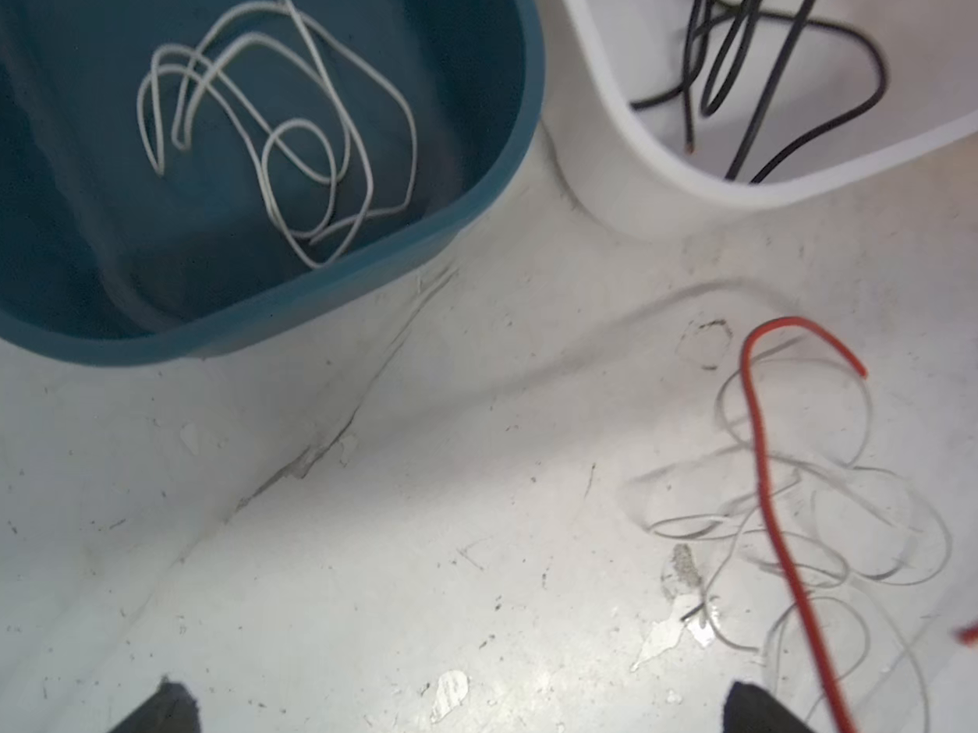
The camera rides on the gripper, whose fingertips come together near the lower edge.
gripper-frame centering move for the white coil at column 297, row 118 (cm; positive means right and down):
[-6, -9]
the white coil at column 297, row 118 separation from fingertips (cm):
19
